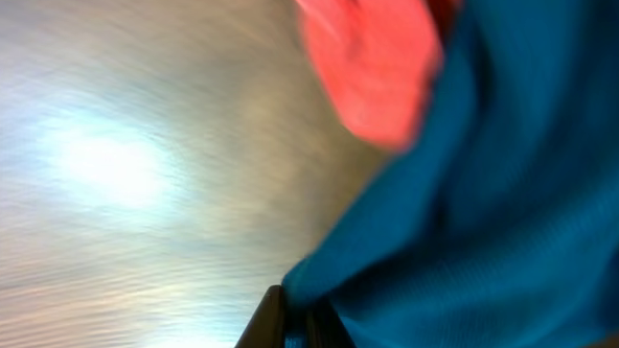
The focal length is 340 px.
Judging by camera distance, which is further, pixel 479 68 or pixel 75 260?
pixel 75 260

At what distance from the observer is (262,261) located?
12.4cm

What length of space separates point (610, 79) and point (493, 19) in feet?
0.130

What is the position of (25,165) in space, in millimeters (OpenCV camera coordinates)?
(-112, -3, 130)

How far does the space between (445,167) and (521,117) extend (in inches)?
1.04

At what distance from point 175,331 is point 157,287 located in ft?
0.066

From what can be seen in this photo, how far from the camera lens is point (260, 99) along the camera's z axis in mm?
112

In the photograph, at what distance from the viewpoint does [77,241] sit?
13.4cm

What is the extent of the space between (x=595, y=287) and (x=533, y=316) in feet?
0.074

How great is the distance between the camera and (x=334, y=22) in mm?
99

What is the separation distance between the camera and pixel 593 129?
104 mm

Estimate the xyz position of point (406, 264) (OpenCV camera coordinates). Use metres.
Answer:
(0.032, 0.030, 0.113)

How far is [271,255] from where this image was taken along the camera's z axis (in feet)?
0.404

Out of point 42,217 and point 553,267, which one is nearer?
point 553,267

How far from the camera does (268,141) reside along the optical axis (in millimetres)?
115

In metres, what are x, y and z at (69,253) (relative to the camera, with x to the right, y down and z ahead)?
(-0.099, 0.033, 0.136)

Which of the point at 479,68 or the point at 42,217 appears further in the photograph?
the point at 42,217

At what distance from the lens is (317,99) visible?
0.359ft

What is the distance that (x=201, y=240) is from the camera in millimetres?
126

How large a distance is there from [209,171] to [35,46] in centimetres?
7.8
